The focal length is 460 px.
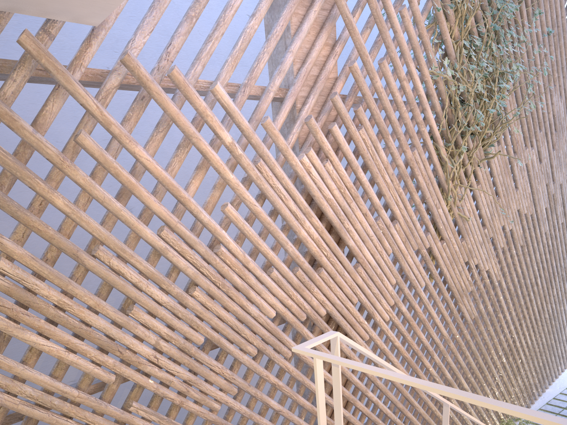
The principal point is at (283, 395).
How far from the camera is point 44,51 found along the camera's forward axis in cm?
98

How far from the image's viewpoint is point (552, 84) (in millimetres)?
3052

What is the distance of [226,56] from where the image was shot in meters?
2.88

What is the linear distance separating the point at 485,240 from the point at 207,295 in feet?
7.08

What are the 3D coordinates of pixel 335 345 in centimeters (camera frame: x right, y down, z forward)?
(12, -11, 100)

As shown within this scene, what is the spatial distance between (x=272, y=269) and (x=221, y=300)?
252 millimetres

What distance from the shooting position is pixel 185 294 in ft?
4.49

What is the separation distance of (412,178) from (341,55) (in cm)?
196

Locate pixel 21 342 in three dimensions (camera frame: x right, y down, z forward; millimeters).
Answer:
(-1473, -300, 2560)

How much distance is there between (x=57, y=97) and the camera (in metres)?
1.07

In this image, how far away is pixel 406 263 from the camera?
2232mm

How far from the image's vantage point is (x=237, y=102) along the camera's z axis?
1.42 metres

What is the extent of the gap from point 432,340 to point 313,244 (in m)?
1.35

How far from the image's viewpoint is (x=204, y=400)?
1.51m

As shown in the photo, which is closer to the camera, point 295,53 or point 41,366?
point 295,53

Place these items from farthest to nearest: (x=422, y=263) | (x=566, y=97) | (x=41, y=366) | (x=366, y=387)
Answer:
(x=566, y=97)
(x=41, y=366)
(x=422, y=263)
(x=366, y=387)

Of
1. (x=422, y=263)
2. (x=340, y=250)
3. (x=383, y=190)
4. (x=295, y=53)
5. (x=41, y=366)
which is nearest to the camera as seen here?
(x=295, y=53)

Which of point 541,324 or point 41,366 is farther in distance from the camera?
point 541,324

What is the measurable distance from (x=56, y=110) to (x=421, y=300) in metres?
1.90

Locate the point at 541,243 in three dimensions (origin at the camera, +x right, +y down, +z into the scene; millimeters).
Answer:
(2043, -1204, 3611)

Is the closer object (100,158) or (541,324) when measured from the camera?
(100,158)

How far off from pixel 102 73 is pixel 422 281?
171cm

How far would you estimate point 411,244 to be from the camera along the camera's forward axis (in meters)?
2.24
